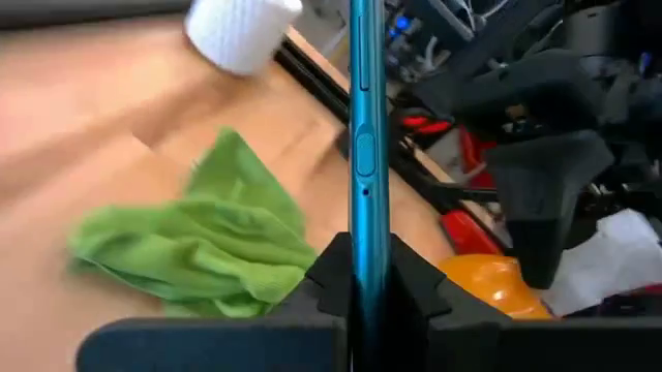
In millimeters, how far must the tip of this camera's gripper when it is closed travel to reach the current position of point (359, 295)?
34

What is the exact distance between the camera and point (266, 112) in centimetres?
48.6

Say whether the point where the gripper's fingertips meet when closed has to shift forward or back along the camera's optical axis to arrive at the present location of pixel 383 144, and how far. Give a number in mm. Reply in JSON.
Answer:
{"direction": "back", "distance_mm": 24}

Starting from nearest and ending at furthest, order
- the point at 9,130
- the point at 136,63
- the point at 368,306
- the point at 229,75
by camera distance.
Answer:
the point at 368,306
the point at 9,130
the point at 136,63
the point at 229,75

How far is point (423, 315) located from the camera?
0.192ft

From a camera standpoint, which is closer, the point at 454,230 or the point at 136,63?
the point at 136,63

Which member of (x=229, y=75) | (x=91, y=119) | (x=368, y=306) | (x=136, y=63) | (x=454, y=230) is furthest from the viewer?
(x=454, y=230)

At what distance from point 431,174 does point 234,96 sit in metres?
0.413

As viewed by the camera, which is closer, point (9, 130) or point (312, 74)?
point (9, 130)

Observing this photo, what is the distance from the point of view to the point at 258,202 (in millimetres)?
350

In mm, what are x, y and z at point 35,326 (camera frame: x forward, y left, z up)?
(201, 181, -83)

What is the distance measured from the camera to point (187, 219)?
29.6 centimetres

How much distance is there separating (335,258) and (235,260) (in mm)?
215

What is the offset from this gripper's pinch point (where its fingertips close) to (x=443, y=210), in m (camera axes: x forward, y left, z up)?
(0.546, -0.204, -0.022)

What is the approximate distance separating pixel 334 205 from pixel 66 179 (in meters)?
0.292

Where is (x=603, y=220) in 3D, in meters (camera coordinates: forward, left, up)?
(0.216, -0.176, -0.020)

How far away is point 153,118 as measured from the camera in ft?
1.145

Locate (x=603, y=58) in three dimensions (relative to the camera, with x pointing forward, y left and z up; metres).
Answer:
(0.210, -0.171, 0.083)

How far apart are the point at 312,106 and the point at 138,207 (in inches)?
14.47

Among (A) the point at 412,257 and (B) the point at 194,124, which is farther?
(B) the point at 194,124

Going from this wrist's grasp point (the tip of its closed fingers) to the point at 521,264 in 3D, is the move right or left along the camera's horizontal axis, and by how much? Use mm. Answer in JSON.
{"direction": "right", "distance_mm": 90}

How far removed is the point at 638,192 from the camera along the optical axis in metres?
0.215

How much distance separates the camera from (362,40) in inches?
3.61

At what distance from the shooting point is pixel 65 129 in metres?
0.282

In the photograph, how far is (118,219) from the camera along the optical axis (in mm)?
262

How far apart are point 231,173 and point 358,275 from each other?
0.294 m

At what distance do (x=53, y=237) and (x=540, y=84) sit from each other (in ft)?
1.028
